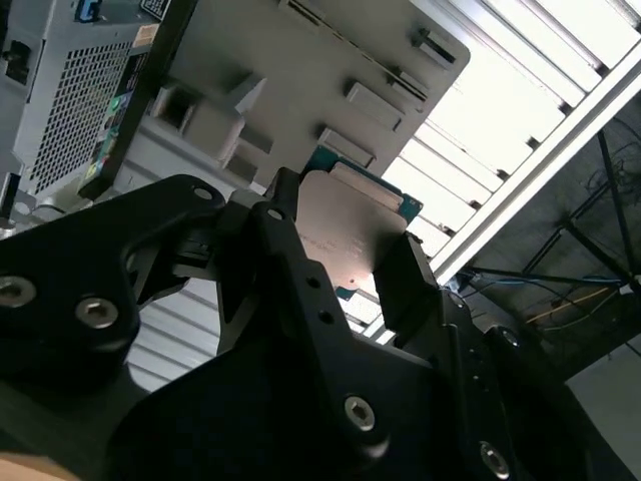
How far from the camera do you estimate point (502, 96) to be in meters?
0.36

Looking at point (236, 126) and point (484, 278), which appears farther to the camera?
point (484, 278)

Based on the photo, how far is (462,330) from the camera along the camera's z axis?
0.10 meters

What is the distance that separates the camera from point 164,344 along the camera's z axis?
0.52 meters

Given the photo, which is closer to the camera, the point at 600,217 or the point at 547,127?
the point at 547,127

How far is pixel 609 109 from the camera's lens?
1.192 ft

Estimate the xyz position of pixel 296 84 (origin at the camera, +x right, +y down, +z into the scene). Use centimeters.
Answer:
(-2.0, -13.7, 35.3)

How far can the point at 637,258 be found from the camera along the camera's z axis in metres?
1.37

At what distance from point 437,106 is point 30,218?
0.34 metres

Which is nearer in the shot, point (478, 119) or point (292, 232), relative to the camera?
point (292, 232)

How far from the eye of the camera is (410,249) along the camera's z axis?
0.14m

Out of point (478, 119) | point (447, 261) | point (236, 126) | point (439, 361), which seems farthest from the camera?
point (447, 261)

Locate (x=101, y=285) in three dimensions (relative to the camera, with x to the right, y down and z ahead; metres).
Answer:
(-0.037, 0.008, 0.066)

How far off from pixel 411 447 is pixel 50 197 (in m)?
0.35

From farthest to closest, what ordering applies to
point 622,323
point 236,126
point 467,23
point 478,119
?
1. point 622,323
2. point 478,119
3. point 467,23
4. point 236,126

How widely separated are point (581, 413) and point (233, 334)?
84 mm

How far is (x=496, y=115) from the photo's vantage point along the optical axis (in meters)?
0.37

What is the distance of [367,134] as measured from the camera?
14.65 inches

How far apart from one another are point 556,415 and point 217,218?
0.09m

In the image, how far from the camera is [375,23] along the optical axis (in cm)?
32.8

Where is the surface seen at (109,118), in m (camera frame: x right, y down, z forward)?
(-0.175, -0.100, 0.328)

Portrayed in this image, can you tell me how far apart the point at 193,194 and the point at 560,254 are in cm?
155.3

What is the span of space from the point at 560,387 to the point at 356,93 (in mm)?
299
